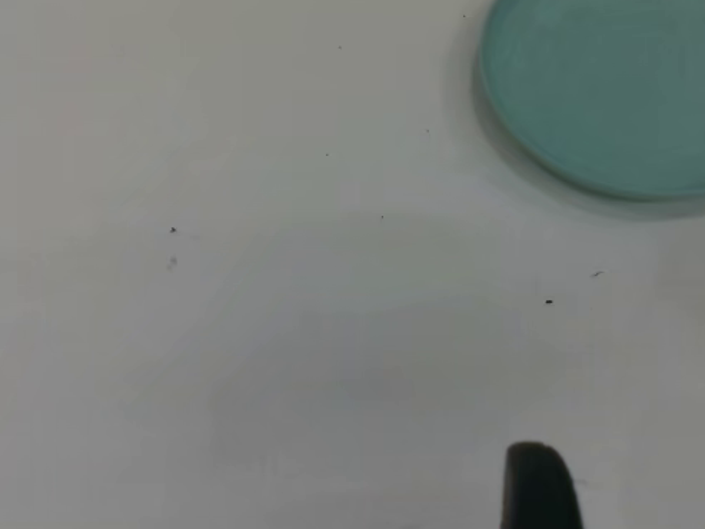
Of point (692, 385) and point (604, 52), the more distant from the viewpoint is point (604, 52).
In camera coordinates, point (695, 371) has a depth of 44 cm.
Going straight from point (328, 299) to point (584, 383) covers 14 cm.
The distance of point (604, 52) from point (454, 298) is about 19 cm.
Point (454, 298) sits 47 cm from the camera.
The estimated depth of point (328, 299) from the camera is 47 cm.
